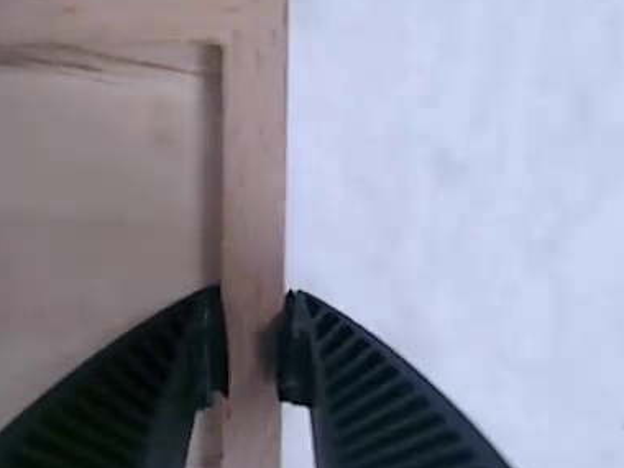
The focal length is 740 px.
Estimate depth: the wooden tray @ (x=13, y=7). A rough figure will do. 0.12 meters
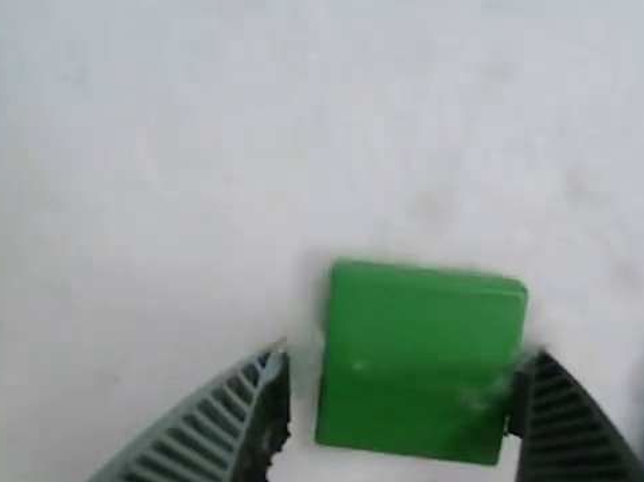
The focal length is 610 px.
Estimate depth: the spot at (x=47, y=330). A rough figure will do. 0.12 meters
